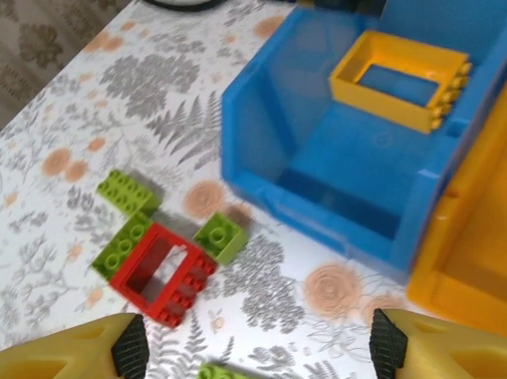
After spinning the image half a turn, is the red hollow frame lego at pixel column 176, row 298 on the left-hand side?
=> No.
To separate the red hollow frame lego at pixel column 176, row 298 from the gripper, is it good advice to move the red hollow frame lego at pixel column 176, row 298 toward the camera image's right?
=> No.
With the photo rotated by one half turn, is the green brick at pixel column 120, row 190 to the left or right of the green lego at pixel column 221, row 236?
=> Right.
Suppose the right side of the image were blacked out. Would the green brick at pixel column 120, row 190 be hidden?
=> No.
